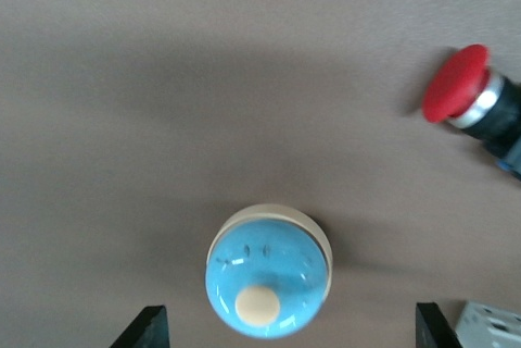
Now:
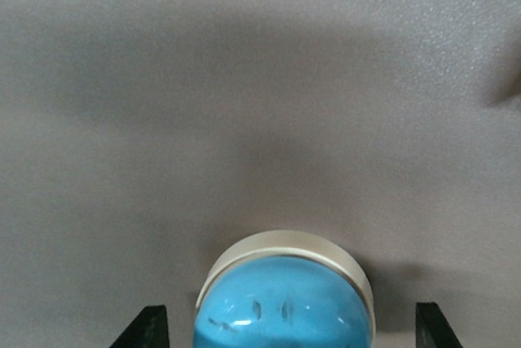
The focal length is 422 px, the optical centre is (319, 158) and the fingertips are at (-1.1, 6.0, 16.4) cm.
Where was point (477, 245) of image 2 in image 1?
[401, 210]
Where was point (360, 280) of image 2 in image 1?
[319, 235]
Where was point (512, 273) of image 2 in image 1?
[428, 230]
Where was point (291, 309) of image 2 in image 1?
[270, 251]
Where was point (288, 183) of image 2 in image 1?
[269, 170]
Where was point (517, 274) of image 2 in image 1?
[431, 231]
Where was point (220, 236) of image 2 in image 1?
[224, 208]
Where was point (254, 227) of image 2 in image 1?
[247, 201]
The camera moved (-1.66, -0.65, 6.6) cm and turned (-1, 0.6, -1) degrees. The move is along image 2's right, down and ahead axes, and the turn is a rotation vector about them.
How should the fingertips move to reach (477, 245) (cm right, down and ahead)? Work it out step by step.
In image 1: (401, 210)
Lens distortion: small
Corrected for the turn = (401, 210) rotated by (1, -0.6, 1) degrees = (395, 204)
Disparity in x = 395 - 477 = -82 px
Pixels from centre = 395 - 319 = 76 px
Depth = (focal length * move right - pixels from centre * move ahead) / disparity = (422 * (-1.66) - 76 * 6.6) / (-82) = (-700.52 - 501.6) / (-82) = -1202.12 / (-82) = 14.7 cm
Right of the camera = (x - centre x) * depth / focal length = (477 - 319) * 14.7 / 422 = 5.5 cm
Down from the camera = (y - centre y) * depth / focal length = (245 - 158) * 14.7 / 422 = 3.0 cm
From the fingertips = (right, down, depth) - fingertips = (5.5, 3.0, 14.7) - (-1.1, 6.0, 16.4) = (6.6, -3.0, -1.7) cm
Between the fingers? no
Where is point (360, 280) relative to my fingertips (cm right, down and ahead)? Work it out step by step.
In image 1: (319, 235)
Lens distortion: small
Corrected for the turn = (319, 235) rotated by (1, -0.6, 1) degrees = (313, 227)
Disparity in y = 227 - 280 = -53 px
Pixels from centre = 227 - 158 = 69 px
Depth = (focal length * move down - pixels from centre * move ahead) / disparity = (422 * (-0.65) - 69 * 6.6) / (-53) = (-274.3 - 455.4) / (-53) = -729.7 / (-53) = 13.8 cm
Right of the camera = (x - centre x) * depth / focal length = (360 - 319) * 13.8 / 422 = 1.3 cm
Down from the camera = (y - centre y) * depth / focal length = (280 - 158) * 13.8 / 422 = 4.0 cm
From the fingertips = (right, down, depth) - fingertips = (1.3, 4.0, 13.8) - (-1.1, 6.0, 16.4) = (2.4, -2.0, -2.6) cm
Between the fingers? no
